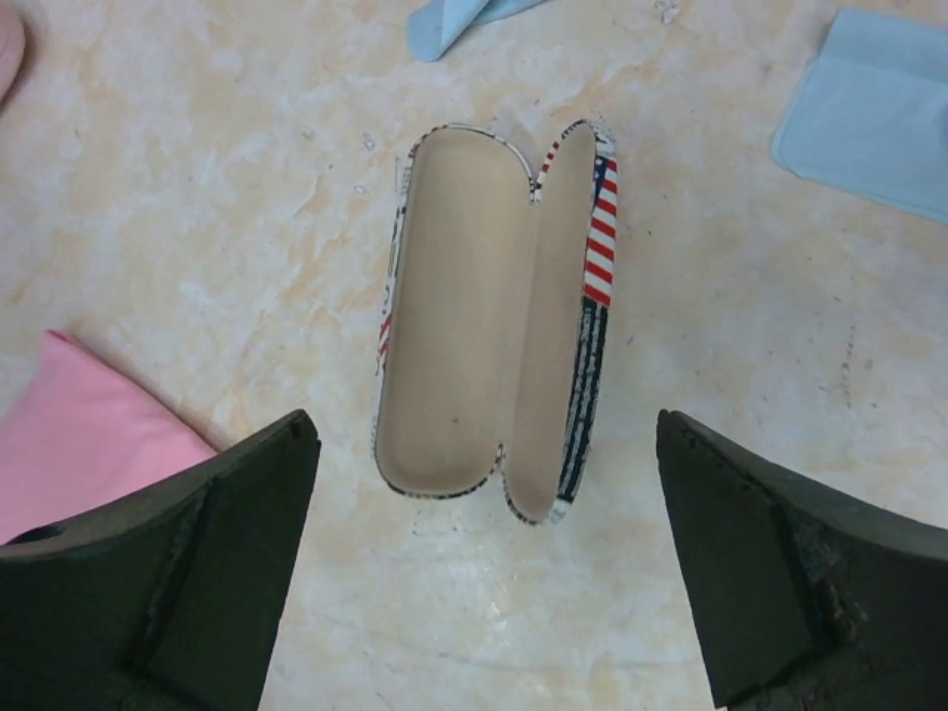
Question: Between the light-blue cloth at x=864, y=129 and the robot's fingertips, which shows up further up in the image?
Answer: The light-blue cloth at x=864, y=129

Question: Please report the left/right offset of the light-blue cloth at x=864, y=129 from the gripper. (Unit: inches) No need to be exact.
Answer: Right 6 inches

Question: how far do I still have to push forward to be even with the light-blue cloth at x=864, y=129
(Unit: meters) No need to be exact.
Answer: ~0.14 meters

